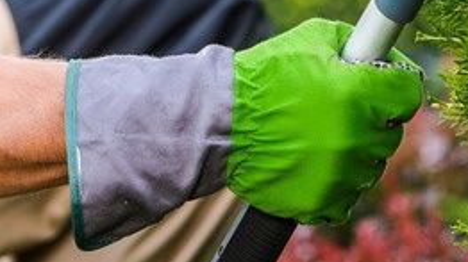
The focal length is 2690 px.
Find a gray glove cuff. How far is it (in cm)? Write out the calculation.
Position in the image: (143, 138)
Edges: (75, 243), (213, 47)
Span in pixels = √((213 − 75)² + (243 − 47)²) = 240 px
Real span ≈ 13.0 cm
Depth = focal length × real span ÷ span in pixels = 2690 × 13.0 ÷ 240 = 145.7 cm
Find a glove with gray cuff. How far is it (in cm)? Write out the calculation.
Position in the image: (231, 131)
Edges: (66, 155), (420, 98)
Span in pixels = √((420 − 66)² + (155 − 98)²) = 359 px
Real span ≈ 19.5 cm
Depth = focal length × real span ÷ span in pixels = 2690 × 19.5 ÷ 359 = 146.1 cm
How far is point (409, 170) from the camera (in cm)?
211.7
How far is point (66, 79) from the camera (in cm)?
146.5
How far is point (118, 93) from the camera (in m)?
1.453
